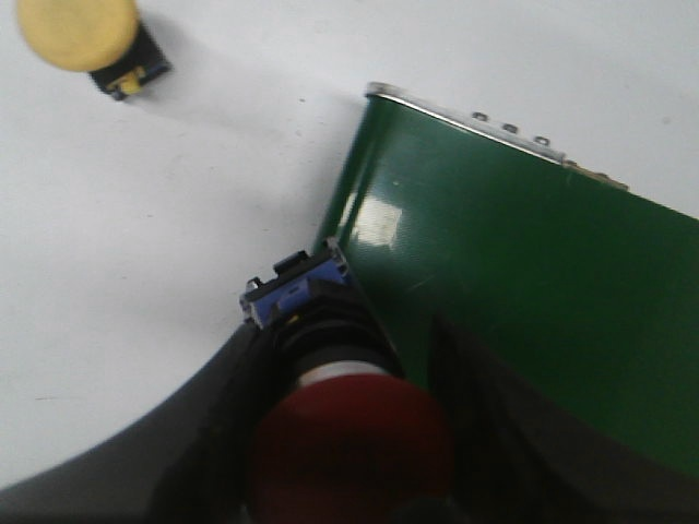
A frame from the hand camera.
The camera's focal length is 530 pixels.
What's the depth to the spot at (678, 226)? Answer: I'd say 22.3 cm.
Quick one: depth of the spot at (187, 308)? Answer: Depth: 26.6 cm.
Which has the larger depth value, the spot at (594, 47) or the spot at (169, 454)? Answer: That would be the spot at (594, 47).
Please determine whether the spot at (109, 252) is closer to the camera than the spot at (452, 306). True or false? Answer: false
